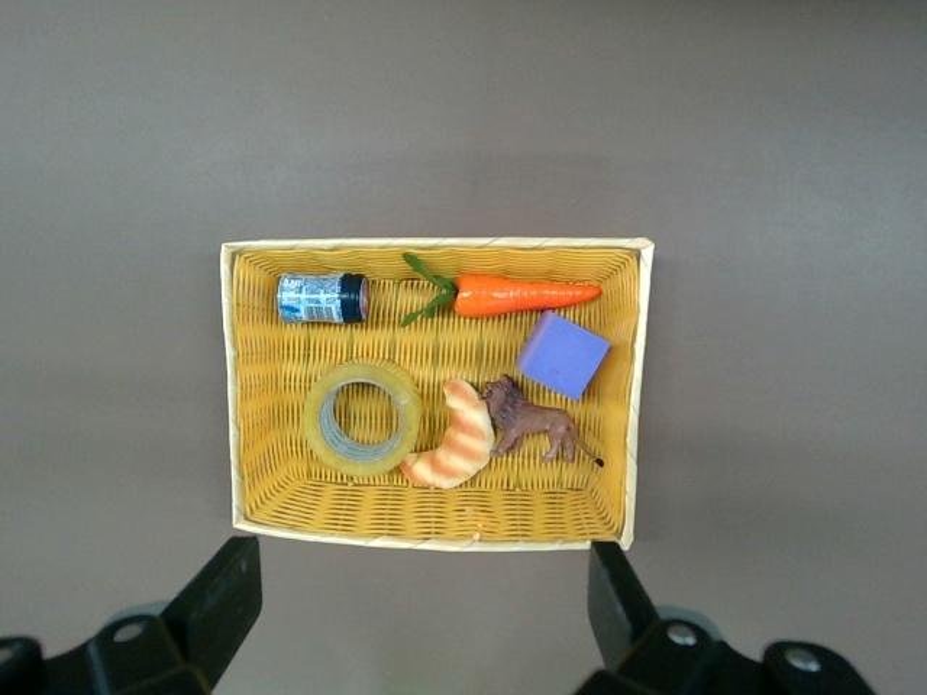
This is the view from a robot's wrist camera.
In terms of real-world dimensions, which object is larger, the yellow basket at pixel x=523, y=503 or the tape?
yellow basket
right or left: where does the yellow basket at pixel x=523, y=503 have to go to get to the tape?
left
To move the yellow basket at pixel x=523, y=503 onto the spot where the croissant at pixel x=445, y=466 is, which way and how far in camera left/right, up/down and forward/back? Give it in millimeters. Positive means right and down and forward.
[-79, -40, -14]
